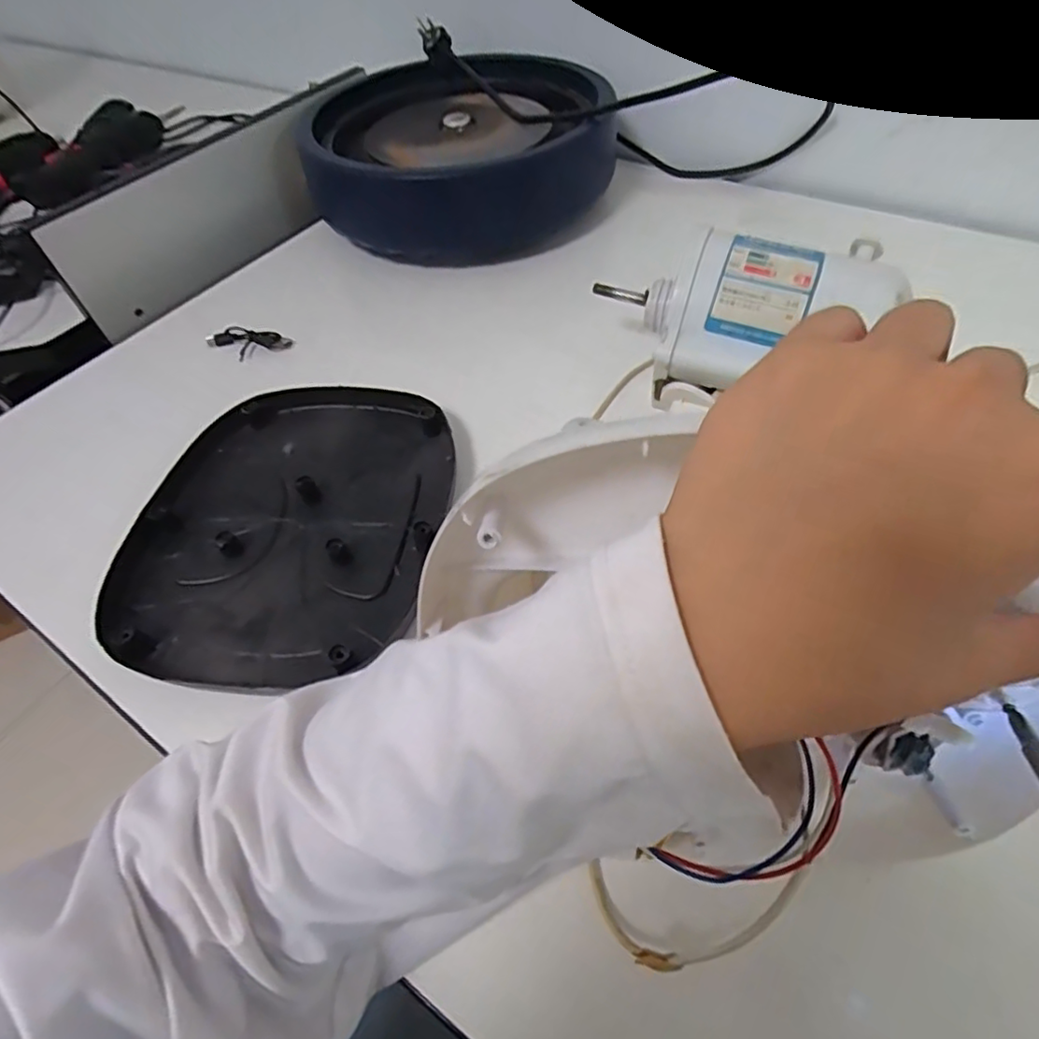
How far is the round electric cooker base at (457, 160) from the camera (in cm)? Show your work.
Edge pixels: (305, 179), (617, 144)
Physical size ≈ 31.5 cm
Size in the image = √((617 − 305)² + (179 − 144)²) = 314 px
Focal length ≈ 600 px
Distance from the camera = focal length × physical size / size in the image = 600 × 31.5 / 314 = 60.2 cm
